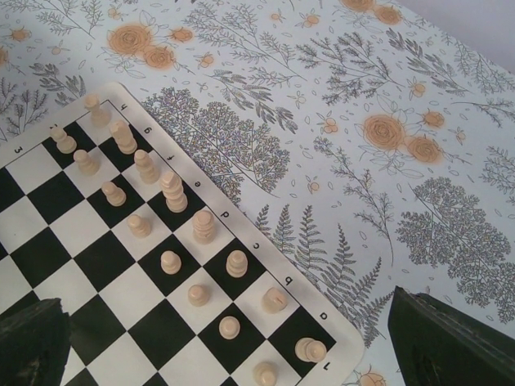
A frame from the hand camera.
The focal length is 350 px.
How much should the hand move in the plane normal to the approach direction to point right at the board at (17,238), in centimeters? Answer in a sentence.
The alignment correction needed for the board at (17,238) in the gripper frame is 18.3cm to the left and 8.6cm down.
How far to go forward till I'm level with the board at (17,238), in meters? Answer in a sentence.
Along where the gripper points, the separation between its tips and the board at (17,238) is 0.168m.
